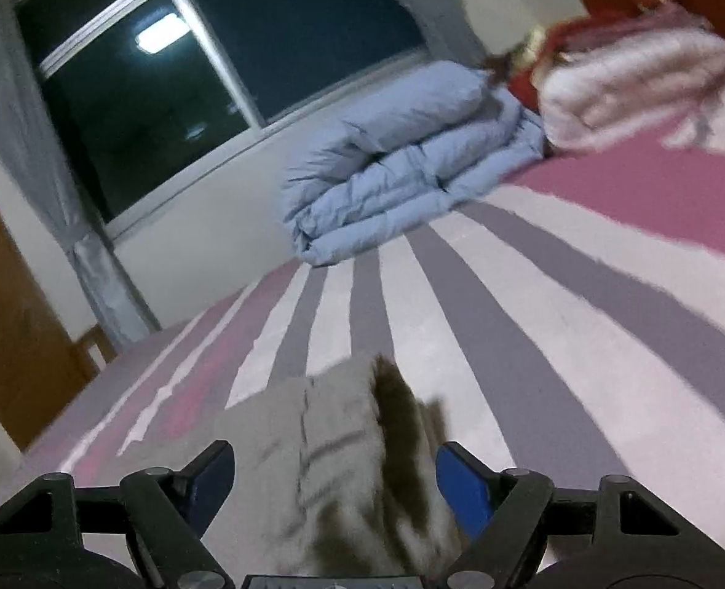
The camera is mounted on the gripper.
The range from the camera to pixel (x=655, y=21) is 0.692m.
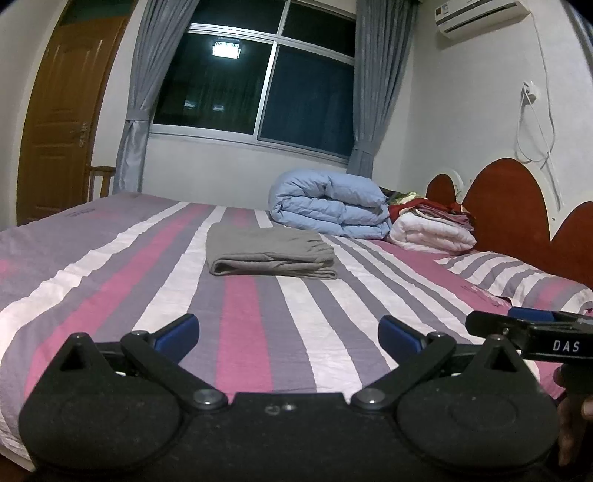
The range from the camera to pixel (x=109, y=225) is 0.699m.
